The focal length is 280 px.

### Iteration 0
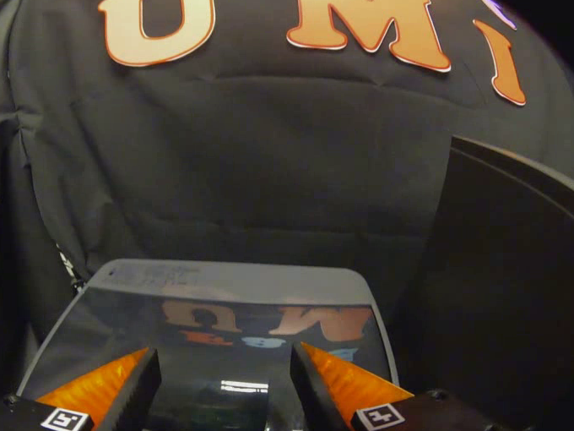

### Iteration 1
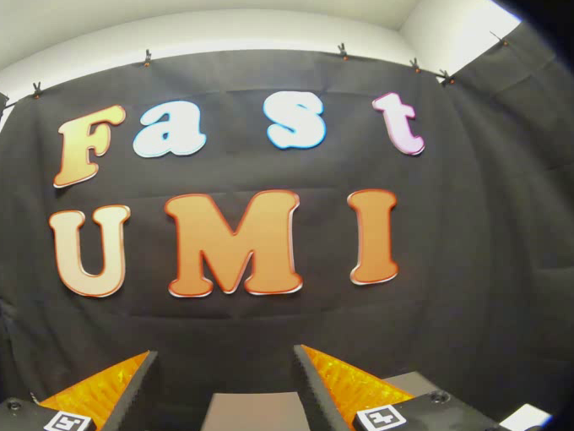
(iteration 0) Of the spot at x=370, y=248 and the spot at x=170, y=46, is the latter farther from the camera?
no
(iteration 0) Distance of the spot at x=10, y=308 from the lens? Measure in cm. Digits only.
40.6
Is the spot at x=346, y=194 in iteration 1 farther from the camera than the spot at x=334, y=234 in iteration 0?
yes
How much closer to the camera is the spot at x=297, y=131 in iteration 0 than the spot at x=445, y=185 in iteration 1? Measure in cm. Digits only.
29.8
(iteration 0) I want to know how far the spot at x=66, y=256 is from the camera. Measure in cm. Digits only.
63.6
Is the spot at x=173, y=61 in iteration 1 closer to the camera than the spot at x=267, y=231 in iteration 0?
no
